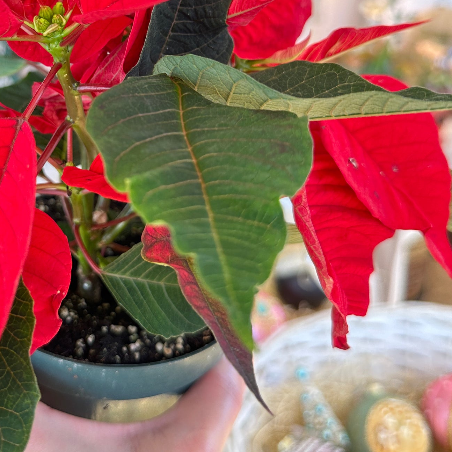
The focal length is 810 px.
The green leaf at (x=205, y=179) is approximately 69 mm in width.
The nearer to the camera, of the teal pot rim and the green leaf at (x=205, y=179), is the green leaf.
